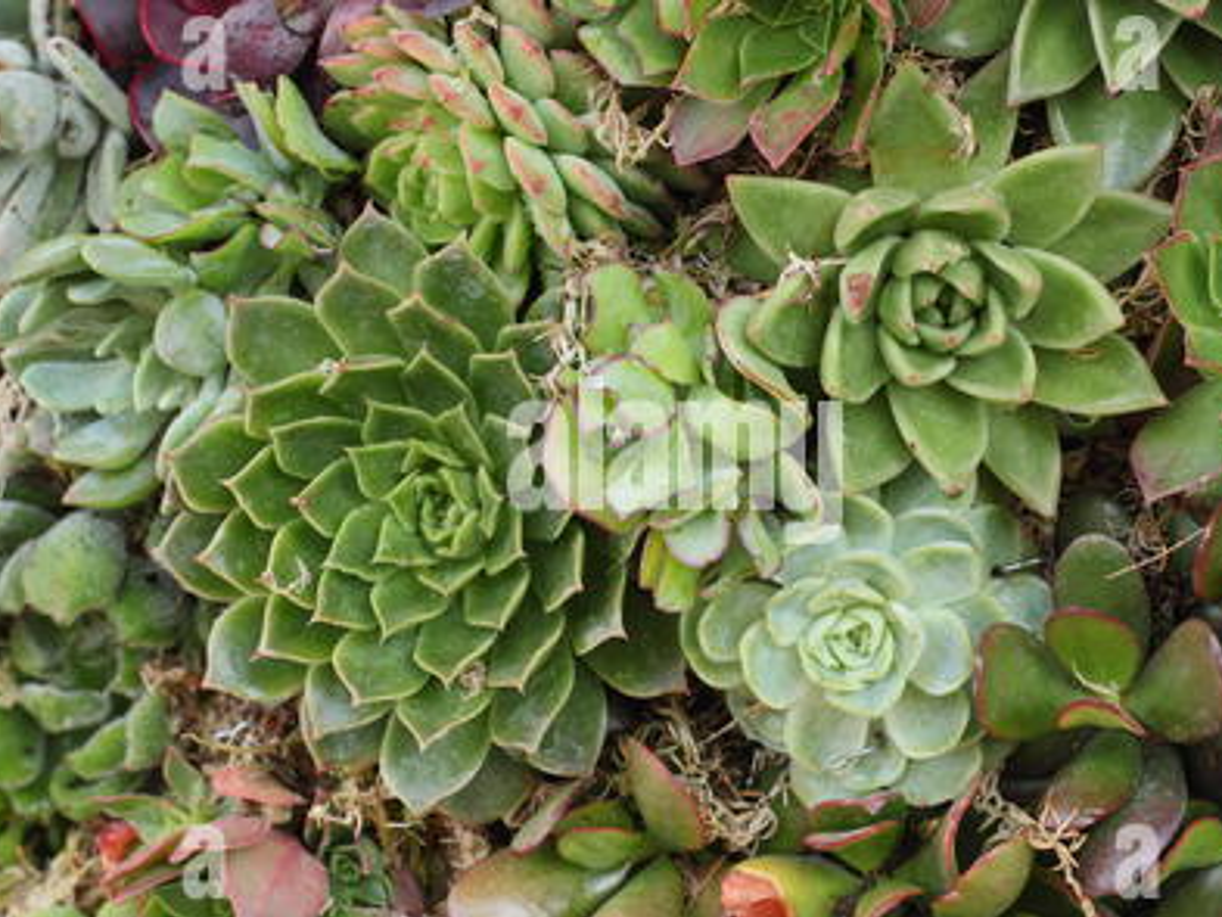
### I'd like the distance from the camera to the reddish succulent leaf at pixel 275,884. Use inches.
~19.3 in

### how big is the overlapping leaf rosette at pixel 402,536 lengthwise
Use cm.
~12.0 cm

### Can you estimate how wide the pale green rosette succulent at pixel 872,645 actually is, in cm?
~6.6 cm

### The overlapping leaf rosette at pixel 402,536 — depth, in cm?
~46.1 cm

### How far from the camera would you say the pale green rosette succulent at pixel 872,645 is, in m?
~0.443 m

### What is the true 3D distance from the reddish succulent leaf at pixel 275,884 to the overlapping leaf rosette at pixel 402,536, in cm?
~8.6 cm

